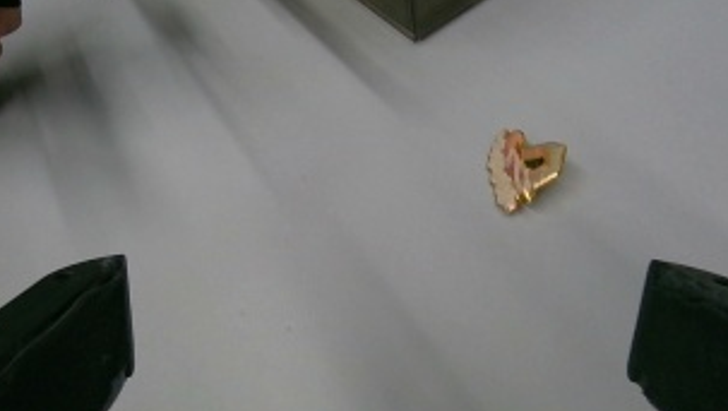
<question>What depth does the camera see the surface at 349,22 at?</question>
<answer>30.1 centimetres</answer>
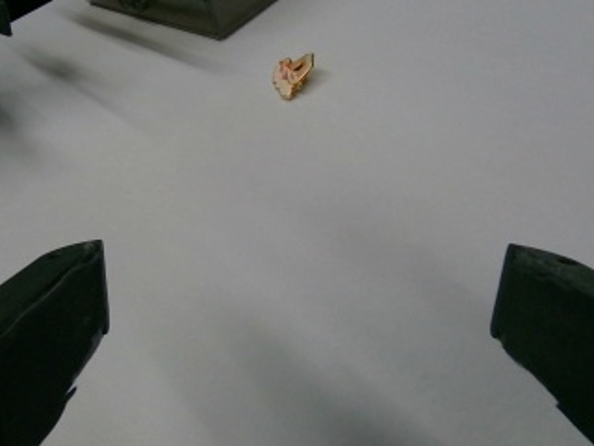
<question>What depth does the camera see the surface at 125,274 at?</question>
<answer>19.6 centimetres</answer>
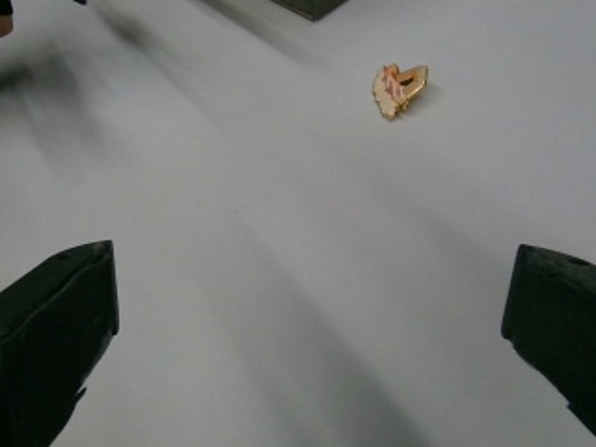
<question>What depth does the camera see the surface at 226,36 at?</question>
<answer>30.2 centimetres</answer>
